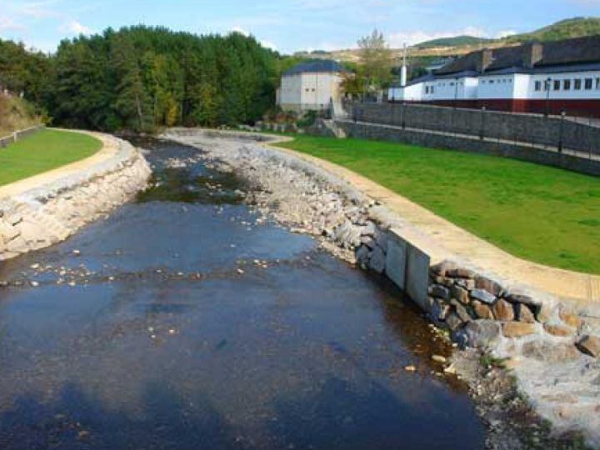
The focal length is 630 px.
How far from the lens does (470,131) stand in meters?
44.6

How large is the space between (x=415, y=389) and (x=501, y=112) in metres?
38.4

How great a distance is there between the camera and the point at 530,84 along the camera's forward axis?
48786mm

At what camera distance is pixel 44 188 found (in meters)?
23.3

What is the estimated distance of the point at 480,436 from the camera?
9451 millimetres

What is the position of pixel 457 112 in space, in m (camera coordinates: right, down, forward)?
(11.40, -8.13, 46.54)

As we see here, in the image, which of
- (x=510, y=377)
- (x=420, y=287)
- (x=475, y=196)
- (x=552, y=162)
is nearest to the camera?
(x=510, y=377)

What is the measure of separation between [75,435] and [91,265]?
917cm

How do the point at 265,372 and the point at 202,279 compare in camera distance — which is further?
the point at 202,279

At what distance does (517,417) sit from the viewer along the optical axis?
384 inches

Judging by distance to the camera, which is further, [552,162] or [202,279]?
[552,162]

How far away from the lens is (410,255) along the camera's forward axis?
1579 centimetres

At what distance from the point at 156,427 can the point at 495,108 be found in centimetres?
4686

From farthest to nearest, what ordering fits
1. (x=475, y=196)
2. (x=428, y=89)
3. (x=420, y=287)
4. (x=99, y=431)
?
1. (x=428, y=89)
2. (x=475, y=196)
3. (x=420, y=287)
4. (x=99, y=431)

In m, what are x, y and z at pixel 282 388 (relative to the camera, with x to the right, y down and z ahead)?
(-0.31, 2.73, 10.63)

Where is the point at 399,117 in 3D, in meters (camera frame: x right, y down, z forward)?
(8.62, -9.32, 55.56)

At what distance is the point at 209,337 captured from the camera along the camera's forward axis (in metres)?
12.6

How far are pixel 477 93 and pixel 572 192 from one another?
105 feet

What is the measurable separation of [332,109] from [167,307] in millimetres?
57422

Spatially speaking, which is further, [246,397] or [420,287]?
[420,287]

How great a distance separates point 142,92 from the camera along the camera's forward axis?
7673 cm

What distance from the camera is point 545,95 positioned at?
154ft

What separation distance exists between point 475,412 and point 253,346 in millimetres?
4260
